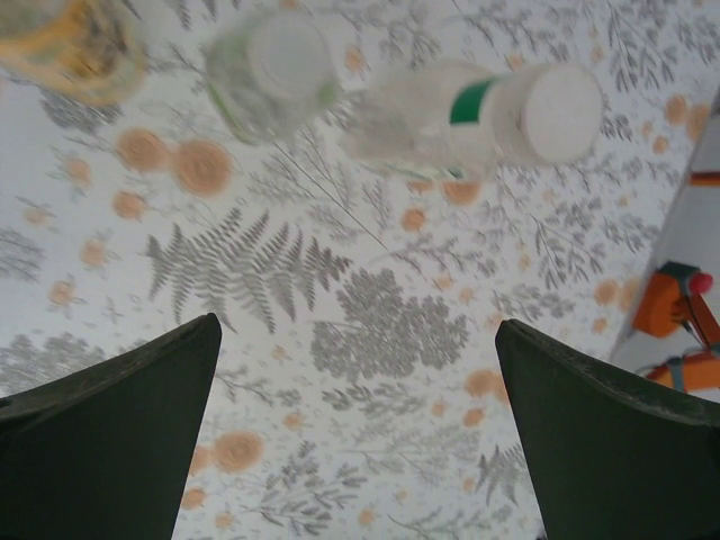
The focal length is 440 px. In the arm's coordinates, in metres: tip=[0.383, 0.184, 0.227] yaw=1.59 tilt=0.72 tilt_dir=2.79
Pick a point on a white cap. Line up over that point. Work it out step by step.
White cap: pixel (290, 62)
Going straight down, the gripper lands at: (277, 239)
Error right in the image ≈ -0.011 m (as if seen from straight overhead; perspective puts the point's pixel right of the landing spot)
Error up in the image ≈ 0.094 m
Image right, in the arm's axes = (cos(yaw), sin(yaw)) = (cos(1.59), sin(1.59)) = (-0.019, 1.000)
Image up, in the arm's axes = (-sin(yaw), cos(yaw)) = (-1.000, -0.019)
Move = error right × image right + error up × image up = -0.011 × (-0.019, 1.000) + 0.094 × (-1.000, -0.019) = (-0.094, -0.013) m
Goal = tip + move = (0.383, 0.184) + (-0.094, -0.013) = (0.289, 0.171) m
Distance to move = √((-0.094)² + (-0.013)²) = 0.095 m
Lined up before the move (within 0.02 m)? 0.095 ≥ 0.02, so no
